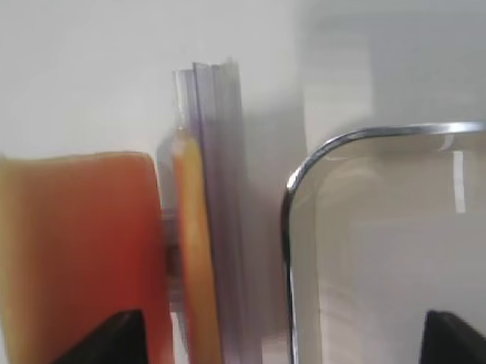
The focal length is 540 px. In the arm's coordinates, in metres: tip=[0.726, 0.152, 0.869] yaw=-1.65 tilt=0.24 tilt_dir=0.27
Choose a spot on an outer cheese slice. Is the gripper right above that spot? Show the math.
Outer cheese slice: pixel (76, 225)
Spot straight below the gripper: (297, 252)
Error right in the picture: about -0.047 m
Error up in the picture: about 0.023 m
Picture right, in the arm's axes = (cos(yaw), sin(yaw)) = (cos(-1.65), sin(-1.65)) = (-0.079, -0.997)
Picture up, in the arm's axes = (-sin(yaw), cos(yaw)) = (0.997, -0.079)
Move = error right * picture right + error up * picture up = -0.047 * (-0.079, -0.997) + 0.023 * (0.997, -0.079) = (0.027, 0.045) m
Target = tip + move = (0.726, 0.152) + (0.027, 0.045) = (0.753, 0.197) m
Length of the move = sqrt(0.027^2 + 0.045^2) = 0.052 m
Lined up (within 0.02 m)? 0.052 >= 0.02, so no
